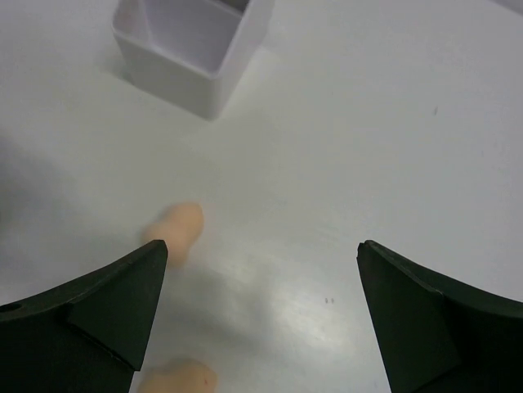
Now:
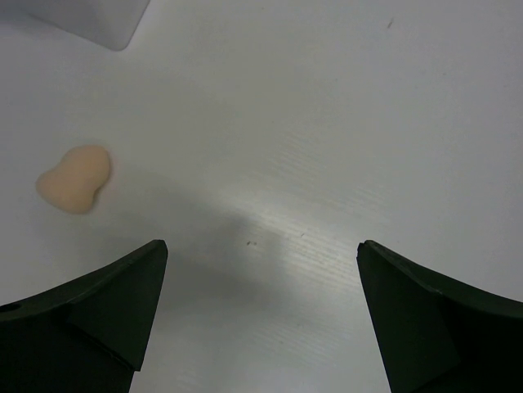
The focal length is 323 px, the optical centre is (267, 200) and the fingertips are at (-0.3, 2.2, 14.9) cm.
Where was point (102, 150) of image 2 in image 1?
[197, 207]
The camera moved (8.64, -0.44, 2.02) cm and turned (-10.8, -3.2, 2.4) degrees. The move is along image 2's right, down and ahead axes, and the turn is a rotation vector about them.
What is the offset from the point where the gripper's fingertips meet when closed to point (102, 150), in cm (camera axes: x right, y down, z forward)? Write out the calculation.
Match in image 1: (197, 207)
Lens distortion: small
Corrected for the turn = (197, 207) rotated by (10.8, 3.2, -2.4) degrees = (214, 148)
Shift in x = 214 - 102 = 112 px
Pixels from centre = 214 - 267 = -53 px
Depth = (focal length · move right - pixels from centre · move ahead) / shift = (323 · 8.64 - (-53) · 2.02) / 112 = (2790.72 - (-107.06)) / 112 = 2897.78 / 112 = 25.9 cm
Right of the camera ≈ -13.4 cm
Down from the camera ≈ -4.1 cm
Offset = (right, down, depth) - fingertips = (-13.4, -4.1, 25.9) - (-0.3, 2.2, 14.9) = (-13.1, -6.3, 11.0) cm
Between the fingers? no
